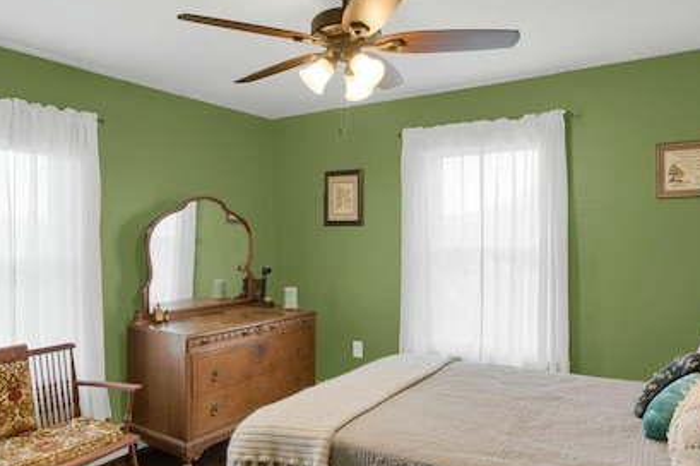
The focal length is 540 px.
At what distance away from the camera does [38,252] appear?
2968 millimetres

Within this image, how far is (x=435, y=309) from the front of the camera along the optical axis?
4037 mm

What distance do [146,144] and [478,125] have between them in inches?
91.7

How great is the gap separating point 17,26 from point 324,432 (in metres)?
2.51

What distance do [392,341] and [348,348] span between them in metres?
0.41

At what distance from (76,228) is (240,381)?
55.1 inches

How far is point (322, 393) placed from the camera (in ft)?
7.57

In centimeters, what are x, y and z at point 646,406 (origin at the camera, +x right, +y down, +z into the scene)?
(111, 66, 210)

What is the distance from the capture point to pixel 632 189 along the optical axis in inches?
137

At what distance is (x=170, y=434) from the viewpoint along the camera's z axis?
3174 mm

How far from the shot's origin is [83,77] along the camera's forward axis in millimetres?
3322

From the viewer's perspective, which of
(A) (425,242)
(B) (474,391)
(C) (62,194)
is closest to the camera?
(B) (474,391)

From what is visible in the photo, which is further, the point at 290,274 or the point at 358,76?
the point at 290,274

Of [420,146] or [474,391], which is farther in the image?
[420,146]

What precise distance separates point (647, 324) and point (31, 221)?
3.71 metres

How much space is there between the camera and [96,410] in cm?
312

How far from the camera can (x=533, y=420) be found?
6.92 feet

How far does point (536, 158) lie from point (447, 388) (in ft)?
6.12

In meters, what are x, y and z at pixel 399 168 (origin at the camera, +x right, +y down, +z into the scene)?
(0.38, -0.50, 4.26)

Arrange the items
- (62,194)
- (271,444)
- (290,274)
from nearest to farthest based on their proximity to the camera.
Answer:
(271,444) → (62,194) → (290,274)

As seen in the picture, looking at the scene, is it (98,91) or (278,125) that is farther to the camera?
(278,125)

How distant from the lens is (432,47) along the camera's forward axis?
2.17 m

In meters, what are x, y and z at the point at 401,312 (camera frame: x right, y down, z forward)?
(0.38, 0.61, 4.16)
